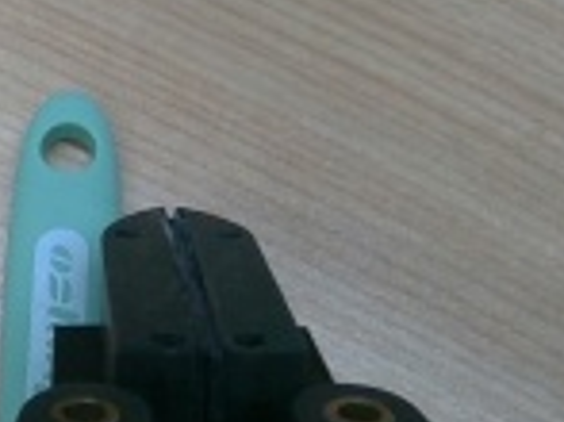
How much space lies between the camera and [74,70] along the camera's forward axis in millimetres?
122

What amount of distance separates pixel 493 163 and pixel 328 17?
3.3 centimetres

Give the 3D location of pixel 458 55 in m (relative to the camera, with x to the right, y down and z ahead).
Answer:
(0.026, -0.024, 0.137)

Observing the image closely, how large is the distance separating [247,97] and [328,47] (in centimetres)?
1.5

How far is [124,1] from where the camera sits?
0.13 meters

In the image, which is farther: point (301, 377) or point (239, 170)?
point (239, 170)

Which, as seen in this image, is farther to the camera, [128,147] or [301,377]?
[128,147]

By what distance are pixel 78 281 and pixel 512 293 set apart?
0.216 ft

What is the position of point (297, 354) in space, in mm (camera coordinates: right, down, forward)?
(1, 13, 78)

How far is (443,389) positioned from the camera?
4.73 inches

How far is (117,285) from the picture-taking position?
0.276 feet

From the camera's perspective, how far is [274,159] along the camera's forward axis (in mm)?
125

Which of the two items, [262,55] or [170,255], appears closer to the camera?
[170,255]

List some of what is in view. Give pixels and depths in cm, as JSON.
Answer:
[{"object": "slim mint-green plastic utensil handle", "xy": [47, 258], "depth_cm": 9.6}]

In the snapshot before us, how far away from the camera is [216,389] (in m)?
0.08

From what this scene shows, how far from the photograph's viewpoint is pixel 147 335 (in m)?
0.08

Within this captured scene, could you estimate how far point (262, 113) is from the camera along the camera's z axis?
12.7 cm
